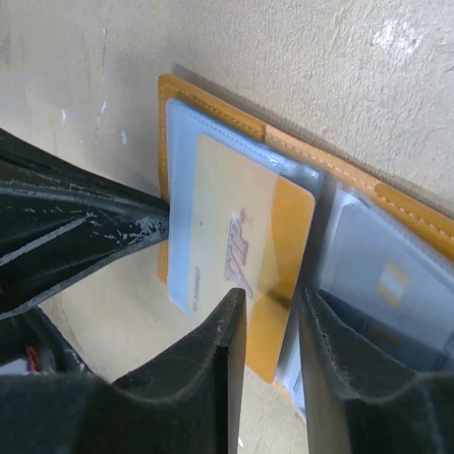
I want to know the distance between the gripper fingertips and the tan VIP card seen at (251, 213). Use cm.
=> 2.9 cm
